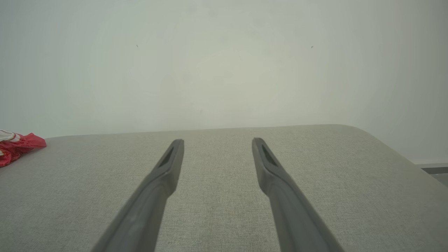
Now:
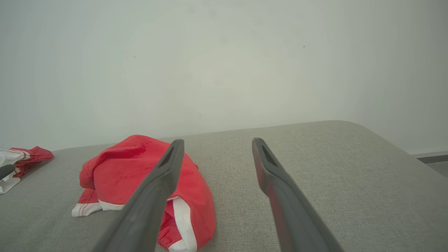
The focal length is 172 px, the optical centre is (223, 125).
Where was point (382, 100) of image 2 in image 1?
[386, 108]
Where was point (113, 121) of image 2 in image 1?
[111, 112]
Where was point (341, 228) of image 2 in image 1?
[343, 237]
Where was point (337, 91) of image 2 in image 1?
[342, 95]
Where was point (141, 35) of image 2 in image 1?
[145, 24]
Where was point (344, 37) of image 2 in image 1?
[353, 41]
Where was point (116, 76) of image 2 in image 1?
[117, 66]
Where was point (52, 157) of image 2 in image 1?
[44, 146]
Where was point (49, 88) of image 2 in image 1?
[48, 73]
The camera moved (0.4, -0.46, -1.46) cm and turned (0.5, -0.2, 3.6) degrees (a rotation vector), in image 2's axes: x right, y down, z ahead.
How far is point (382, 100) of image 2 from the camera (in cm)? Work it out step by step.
Match in image 1: (386, 108)
Lens distortion: too large to triangulate
Estimated depth ≈ 64.6 cm
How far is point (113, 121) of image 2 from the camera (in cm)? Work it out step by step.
Match in image 1: (111, 112)
Lens distortion: small
Without the rotation = (111, 112) rotated by (-0.5, 0.2, -3.6) degrees = (111, 121)
Parallax in x = 111 - 113 = -2 px, too small to triangulate
Estimated depth ≈ 70.4 cm
